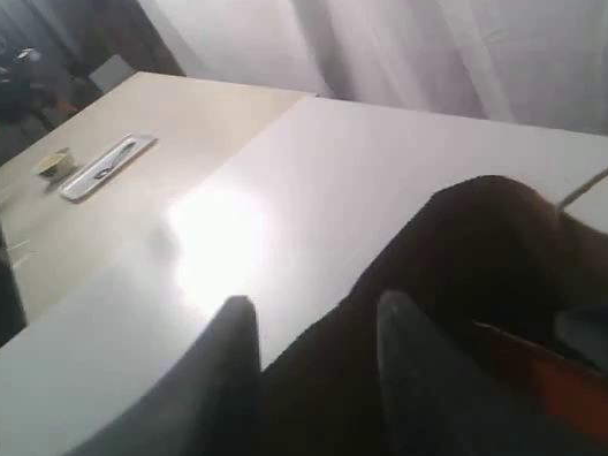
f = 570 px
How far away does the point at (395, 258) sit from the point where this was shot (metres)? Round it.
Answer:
0.25 m.
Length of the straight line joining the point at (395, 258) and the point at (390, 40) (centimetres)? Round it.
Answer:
87 cm.
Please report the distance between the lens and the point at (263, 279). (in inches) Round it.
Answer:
30 in.
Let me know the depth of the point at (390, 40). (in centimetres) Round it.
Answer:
103 cm.
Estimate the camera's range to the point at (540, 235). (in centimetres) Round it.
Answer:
24 cm.
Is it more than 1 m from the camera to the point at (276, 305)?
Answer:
No.
